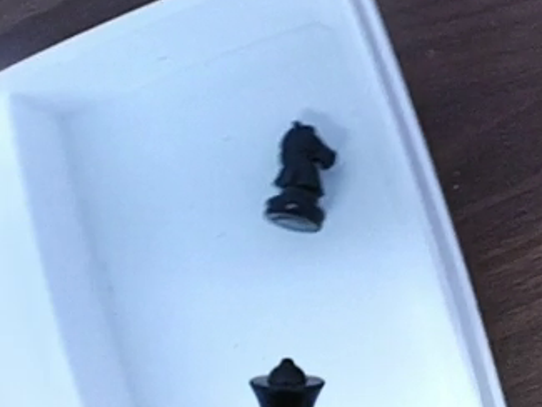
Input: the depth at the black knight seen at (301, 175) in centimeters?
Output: 16.4 cm
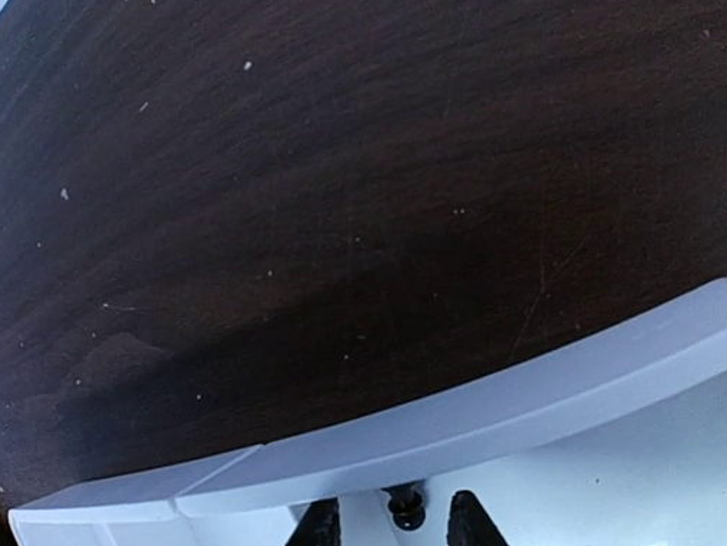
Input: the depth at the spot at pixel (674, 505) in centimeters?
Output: 8.8 cm
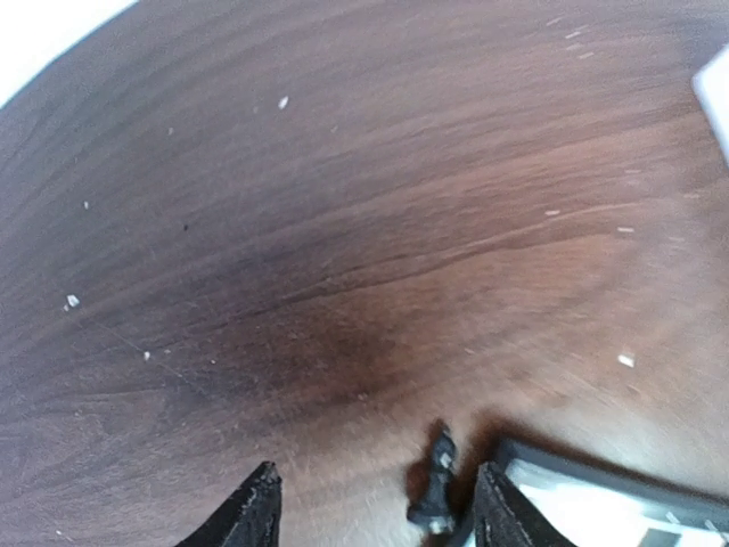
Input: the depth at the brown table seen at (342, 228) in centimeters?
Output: 14.3 cm
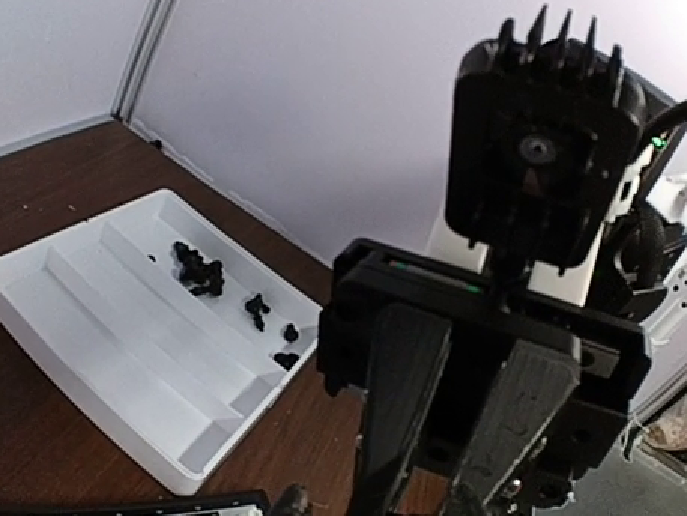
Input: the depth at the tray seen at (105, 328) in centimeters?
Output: 44.9 cm
